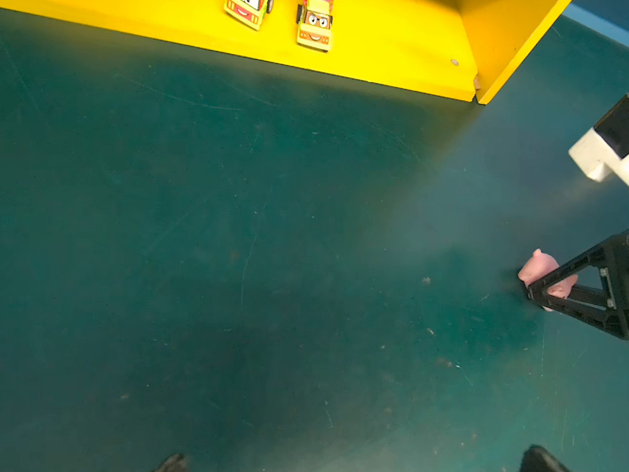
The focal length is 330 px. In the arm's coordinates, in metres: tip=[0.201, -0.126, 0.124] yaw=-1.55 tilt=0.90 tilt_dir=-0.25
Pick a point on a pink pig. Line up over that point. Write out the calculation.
Pink pig: pixel (541, 264)
Where the gripper would land: (285, 443)
Error right in the image ≈ 0.203 m
Error up in the image ≈ 0.126 m
Image right, in the arm's axes = (cos(yaw), sin(yaw)) = (cos(-1.55), sin(-1.55)) = (0.021, -1.000)
Image up, in the arm's axes = (-sin(yaw), cos(yaw)) = (1.000, 0.021)
Move = error right × image right + error up × image up = 0.203 × (0.021, -1.000) + 0.126 × (1.000, 0.021) = (0.130, -0.200) m
Goal = tip + move = (0.201, -0.126) + (0.130, -0.200) = (0.331, -0.326) m
Distance to move = √(0.130² + (-0.200)²) = 0.239 m
Lined up to begin with (within 0.02 m)? 0.239 ≥ 0.02, so no
